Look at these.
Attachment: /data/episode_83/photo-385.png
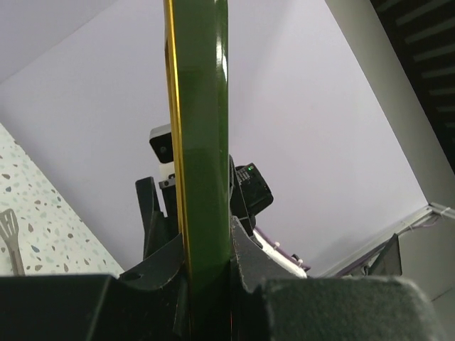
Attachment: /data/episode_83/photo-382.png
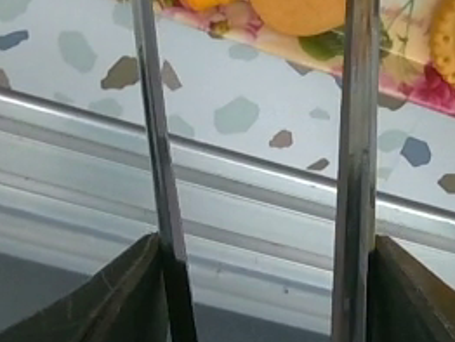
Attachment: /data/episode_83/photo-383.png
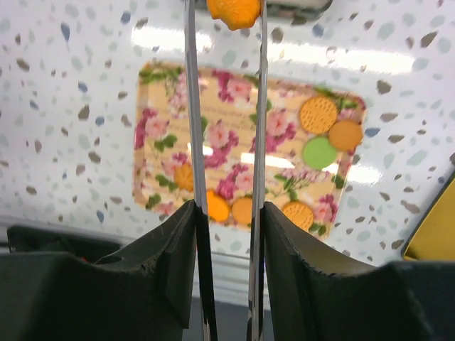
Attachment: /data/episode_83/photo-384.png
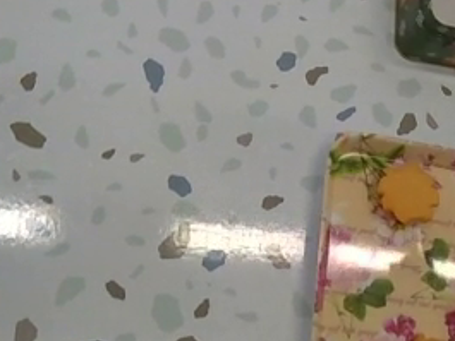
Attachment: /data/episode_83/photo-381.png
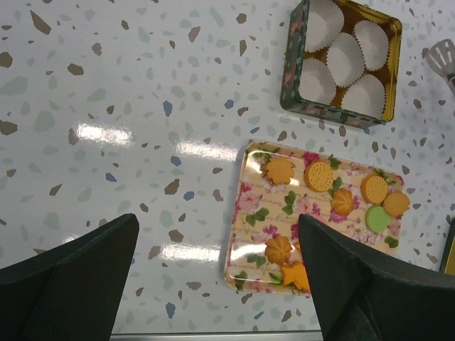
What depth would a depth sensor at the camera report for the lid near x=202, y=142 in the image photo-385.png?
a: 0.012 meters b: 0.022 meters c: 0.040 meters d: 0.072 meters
d
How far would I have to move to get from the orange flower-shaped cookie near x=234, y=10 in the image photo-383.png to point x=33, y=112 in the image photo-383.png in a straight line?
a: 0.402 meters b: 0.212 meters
a
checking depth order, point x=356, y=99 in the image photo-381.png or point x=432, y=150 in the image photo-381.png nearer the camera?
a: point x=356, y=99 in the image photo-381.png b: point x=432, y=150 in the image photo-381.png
a
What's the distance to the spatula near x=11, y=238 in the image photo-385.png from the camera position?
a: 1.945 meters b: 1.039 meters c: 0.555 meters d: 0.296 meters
c
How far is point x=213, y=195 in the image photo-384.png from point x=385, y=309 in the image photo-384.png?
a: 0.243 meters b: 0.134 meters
b
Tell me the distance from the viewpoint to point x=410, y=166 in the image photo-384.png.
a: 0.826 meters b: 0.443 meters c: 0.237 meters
b
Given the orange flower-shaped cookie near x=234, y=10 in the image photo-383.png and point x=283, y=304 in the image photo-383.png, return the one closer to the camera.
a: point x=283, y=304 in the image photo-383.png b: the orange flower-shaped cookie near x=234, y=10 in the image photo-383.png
a
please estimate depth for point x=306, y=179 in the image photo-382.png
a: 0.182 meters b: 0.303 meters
b
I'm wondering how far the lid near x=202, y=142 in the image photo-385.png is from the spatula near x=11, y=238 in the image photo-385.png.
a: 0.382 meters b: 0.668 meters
b
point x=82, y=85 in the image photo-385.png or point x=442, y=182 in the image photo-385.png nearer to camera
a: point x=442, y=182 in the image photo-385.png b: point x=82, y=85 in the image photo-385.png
b
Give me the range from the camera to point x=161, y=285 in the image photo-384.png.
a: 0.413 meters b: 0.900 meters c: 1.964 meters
a
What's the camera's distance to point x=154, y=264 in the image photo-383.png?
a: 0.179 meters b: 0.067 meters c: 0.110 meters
b
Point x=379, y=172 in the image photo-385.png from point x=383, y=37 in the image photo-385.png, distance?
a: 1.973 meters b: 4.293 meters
a
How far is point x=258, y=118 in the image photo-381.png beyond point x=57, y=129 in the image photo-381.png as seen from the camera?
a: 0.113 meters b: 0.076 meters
b
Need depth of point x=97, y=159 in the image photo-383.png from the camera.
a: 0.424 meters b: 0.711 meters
a
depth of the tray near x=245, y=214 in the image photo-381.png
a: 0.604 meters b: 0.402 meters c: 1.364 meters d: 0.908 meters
b
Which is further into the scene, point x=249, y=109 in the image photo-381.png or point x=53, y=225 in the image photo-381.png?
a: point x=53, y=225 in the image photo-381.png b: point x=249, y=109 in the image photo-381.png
b
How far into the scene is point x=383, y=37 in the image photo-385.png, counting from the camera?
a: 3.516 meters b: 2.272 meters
b
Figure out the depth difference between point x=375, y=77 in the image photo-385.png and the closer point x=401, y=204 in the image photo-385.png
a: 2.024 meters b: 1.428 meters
b
